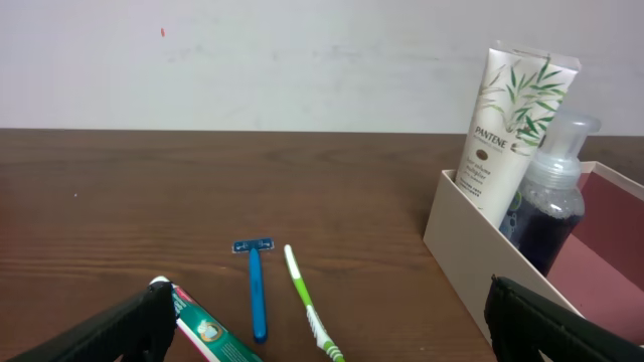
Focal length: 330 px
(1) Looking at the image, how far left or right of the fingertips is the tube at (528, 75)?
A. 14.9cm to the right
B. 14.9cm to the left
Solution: A
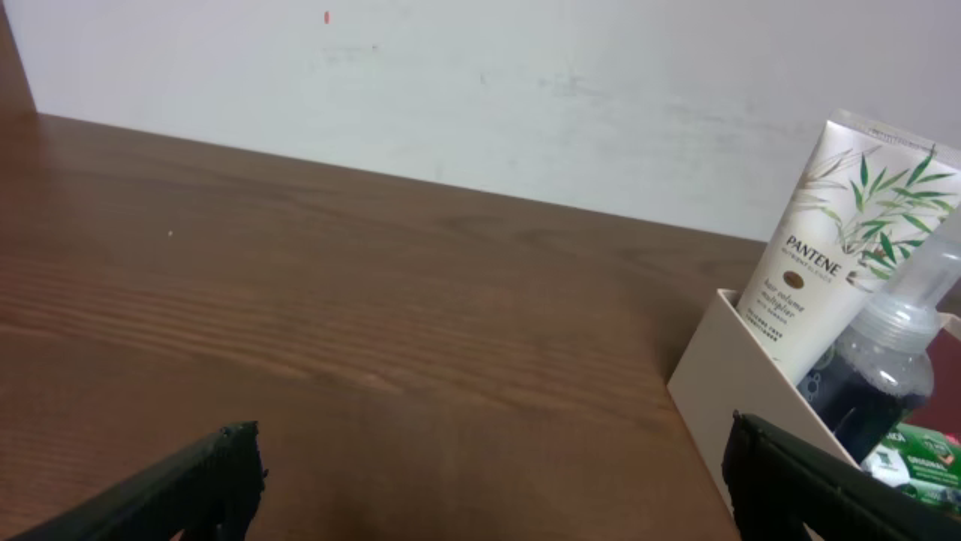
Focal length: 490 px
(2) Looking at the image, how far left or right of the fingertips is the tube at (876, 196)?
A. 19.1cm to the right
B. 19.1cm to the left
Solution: A
